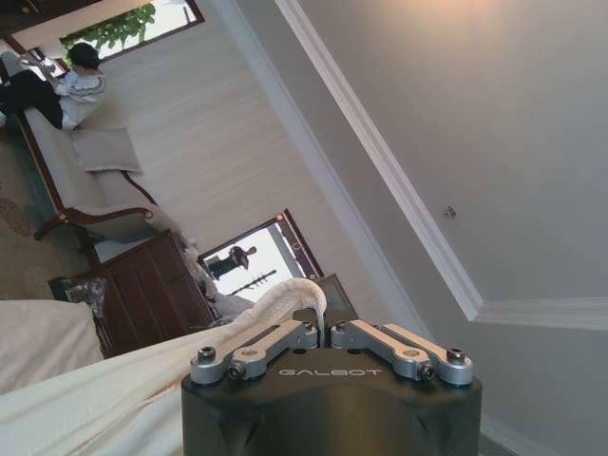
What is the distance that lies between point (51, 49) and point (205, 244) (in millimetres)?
3241

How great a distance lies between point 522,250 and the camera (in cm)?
192.8

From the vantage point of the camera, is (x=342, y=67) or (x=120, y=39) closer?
(x=342, y=67)

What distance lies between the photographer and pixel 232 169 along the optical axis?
3.733 meters

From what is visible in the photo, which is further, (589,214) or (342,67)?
(342,67)

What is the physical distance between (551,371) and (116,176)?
3.683m

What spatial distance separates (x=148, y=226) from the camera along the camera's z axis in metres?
3.149

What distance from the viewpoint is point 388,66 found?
7.361ft

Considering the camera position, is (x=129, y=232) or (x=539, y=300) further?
(x=129, y=232)

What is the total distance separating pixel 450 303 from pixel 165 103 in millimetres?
3318

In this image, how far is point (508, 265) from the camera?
2100mm

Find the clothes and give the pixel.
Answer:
(284, 301)

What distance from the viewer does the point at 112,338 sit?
2883 mm

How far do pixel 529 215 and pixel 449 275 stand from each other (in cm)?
93.9

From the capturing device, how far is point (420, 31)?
6.072 ft

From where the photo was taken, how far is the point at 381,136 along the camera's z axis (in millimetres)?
2741

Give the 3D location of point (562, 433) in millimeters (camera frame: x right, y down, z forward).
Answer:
(1555, 1198, 2185)

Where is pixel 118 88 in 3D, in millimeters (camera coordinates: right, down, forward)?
(-1897, -1491, 3862)
